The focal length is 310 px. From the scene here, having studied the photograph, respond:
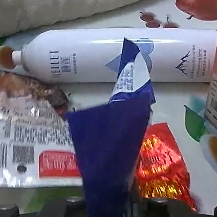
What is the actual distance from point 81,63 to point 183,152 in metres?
0.136

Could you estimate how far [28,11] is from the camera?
39.8 cm

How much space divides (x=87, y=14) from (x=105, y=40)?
0.435 ft

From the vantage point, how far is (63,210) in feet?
0.306

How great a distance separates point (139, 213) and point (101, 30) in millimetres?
253

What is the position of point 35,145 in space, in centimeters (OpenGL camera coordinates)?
(-5.9, -3.0, -24.7)

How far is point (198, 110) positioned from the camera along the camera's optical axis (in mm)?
319

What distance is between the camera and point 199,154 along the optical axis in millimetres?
280

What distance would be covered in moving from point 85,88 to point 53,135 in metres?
0.097

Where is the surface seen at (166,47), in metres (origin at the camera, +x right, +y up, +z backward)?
(0.059, 0.063, -0.310)

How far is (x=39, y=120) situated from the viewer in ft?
0.877

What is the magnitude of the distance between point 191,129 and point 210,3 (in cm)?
26.3

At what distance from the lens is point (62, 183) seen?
230 millimetres

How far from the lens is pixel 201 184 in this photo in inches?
10.16

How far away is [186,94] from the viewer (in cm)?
33.4

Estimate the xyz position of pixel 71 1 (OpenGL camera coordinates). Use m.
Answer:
(-0.051, 0.146, -0.405)

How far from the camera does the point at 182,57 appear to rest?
0.309 metres
